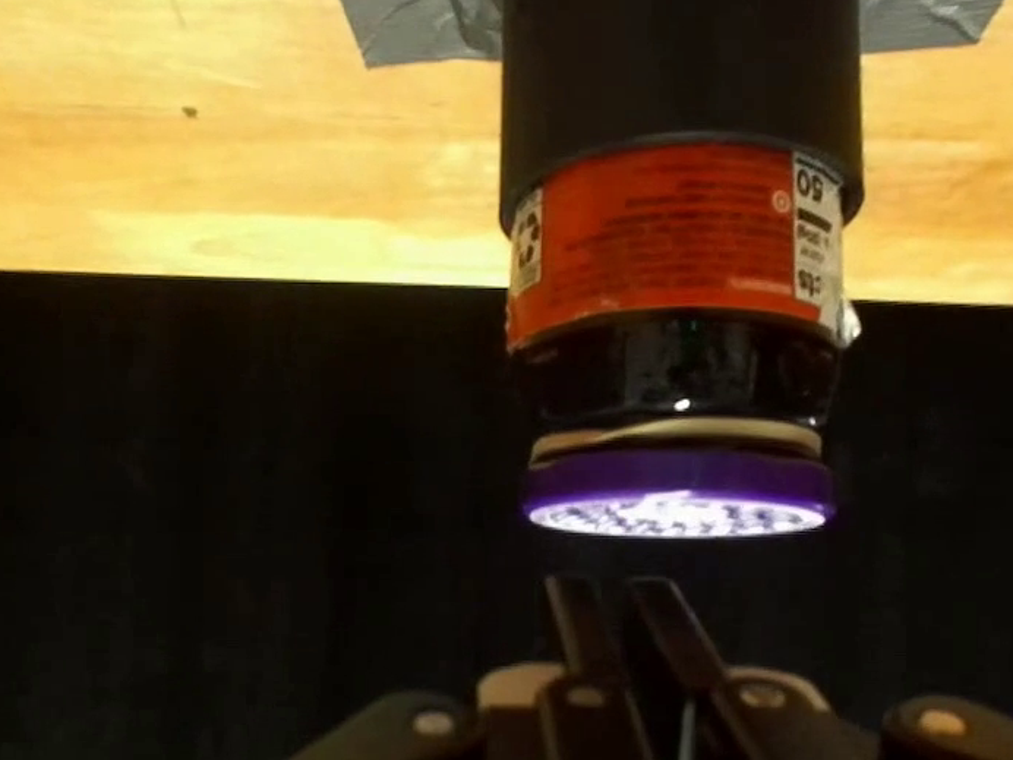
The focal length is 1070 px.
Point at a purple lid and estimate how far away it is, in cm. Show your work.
Location: (678, 485)
Opposite edges: (526, 492), (832, 492)
Span in the image = 832 - 526 = 306 px
Actual span ≈ 5.8 cm
Distance from the camera = focal length × actual span / span in the image = 1070 × 5.8 / 306 = 20.3 cm
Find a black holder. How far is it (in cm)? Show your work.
Location: (678, 57)
Opposite edges: (501, 96), (860, 96)
Span in the image = 860 - 501 = 359 px
Actual span ≈ 7.4 cm
Distance from the camera = focal length × actual span / span in the image = 1070 × 7.4 / 359 = 22.1 cm
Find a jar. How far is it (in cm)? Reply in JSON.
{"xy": [671, 233], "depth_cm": 20.4}
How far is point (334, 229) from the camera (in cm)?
42.4
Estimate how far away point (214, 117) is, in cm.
34.2
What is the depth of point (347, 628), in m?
0.714
